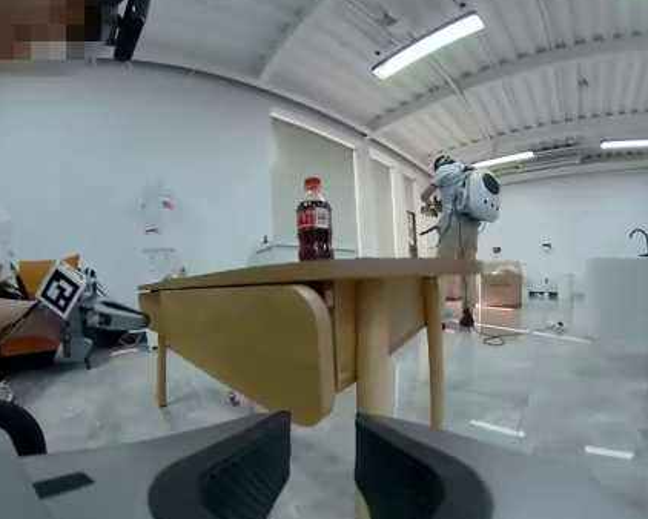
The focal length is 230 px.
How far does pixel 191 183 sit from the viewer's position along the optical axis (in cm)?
201.0

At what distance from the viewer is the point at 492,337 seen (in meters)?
1.383

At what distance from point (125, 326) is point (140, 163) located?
7.114ft

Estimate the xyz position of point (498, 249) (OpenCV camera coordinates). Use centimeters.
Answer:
(394.4, -36.0, 459.8)

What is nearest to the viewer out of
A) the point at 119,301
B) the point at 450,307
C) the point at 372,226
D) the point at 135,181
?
the point at 119,301

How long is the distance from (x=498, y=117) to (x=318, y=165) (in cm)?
303.3

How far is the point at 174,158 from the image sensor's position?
1926mm

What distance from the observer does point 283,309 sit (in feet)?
0.552

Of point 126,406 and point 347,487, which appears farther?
point 126,406

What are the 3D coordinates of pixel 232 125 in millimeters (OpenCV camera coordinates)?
(-973, -1481, 2336)

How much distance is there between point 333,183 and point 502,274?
8.879 ft

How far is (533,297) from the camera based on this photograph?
3.840m

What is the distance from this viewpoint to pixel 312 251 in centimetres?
37.4

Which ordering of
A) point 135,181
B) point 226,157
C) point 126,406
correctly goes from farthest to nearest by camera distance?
point 226,157 > point 135,181 > point 126,406

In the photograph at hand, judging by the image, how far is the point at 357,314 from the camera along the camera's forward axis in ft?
0.785

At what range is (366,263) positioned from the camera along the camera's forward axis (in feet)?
0.570

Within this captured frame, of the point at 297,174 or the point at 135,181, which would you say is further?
the point at 297,174

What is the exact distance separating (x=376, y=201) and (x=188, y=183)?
9.776 ft

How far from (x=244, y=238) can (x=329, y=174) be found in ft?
5.484

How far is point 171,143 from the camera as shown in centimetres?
191.7

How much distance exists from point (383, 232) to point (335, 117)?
1991 mm

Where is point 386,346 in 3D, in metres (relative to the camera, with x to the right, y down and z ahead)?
(0.066, 0.090, 0.228)

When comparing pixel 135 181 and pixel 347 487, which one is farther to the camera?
pixel 135 181
